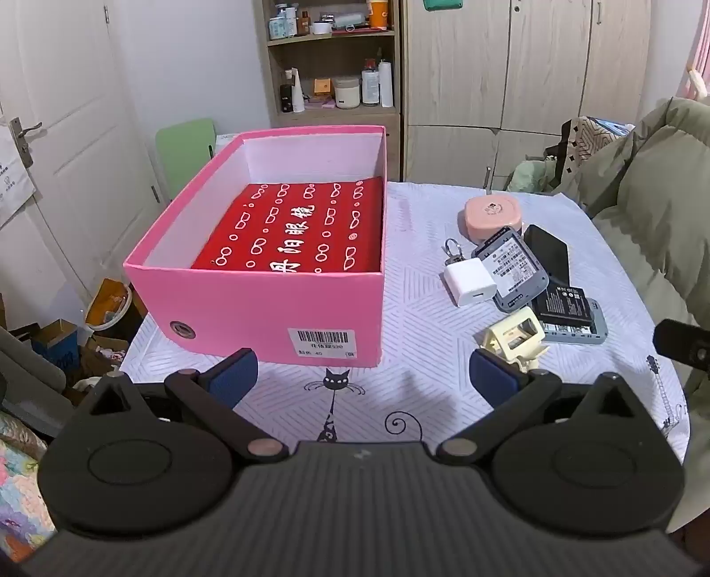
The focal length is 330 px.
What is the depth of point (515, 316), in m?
0.277
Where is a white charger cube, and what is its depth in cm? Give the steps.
Pixel: (471, 285)
Edges: (462, 260), (478, 302)
Size in pixels = √((478 - 462)² + (302 - 260)²) = 45 px
Real size ≈ 4.6 cm
Distance from the camera = focal length · real size / size in pixels = 330 · 4.6 / 45 = 33.7 cm
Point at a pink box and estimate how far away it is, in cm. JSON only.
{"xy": [222, 311], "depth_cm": 23.6}
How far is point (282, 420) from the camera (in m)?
0.239
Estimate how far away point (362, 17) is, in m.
0.948
